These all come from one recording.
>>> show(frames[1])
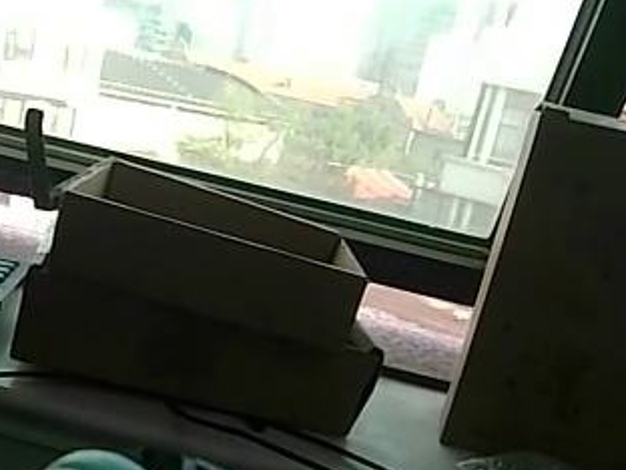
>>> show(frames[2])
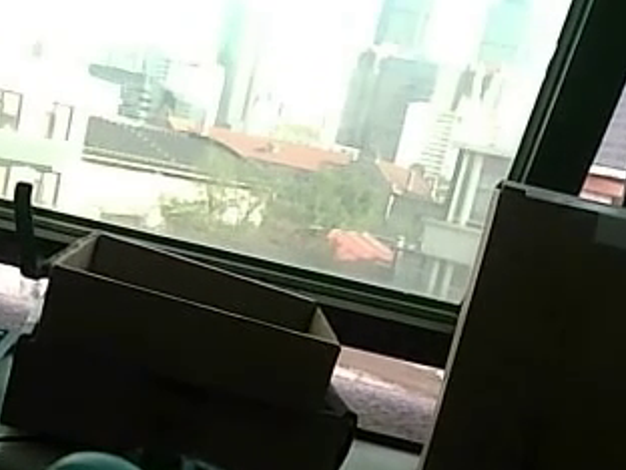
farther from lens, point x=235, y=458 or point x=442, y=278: Point x=442, y=278
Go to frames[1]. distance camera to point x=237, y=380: 48.9 centimetres
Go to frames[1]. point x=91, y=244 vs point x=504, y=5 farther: Point x=504, y=5
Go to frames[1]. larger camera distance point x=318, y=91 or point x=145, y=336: Point x=318, y=91
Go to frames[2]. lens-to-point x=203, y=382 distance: 49.3 centimetres
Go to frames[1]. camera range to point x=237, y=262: 46.4 centimetres
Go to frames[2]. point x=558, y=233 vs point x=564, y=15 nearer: Point x=558, y=233
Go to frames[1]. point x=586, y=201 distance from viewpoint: 51.7 centimetres
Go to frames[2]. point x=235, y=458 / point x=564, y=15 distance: 57.5 centimetres
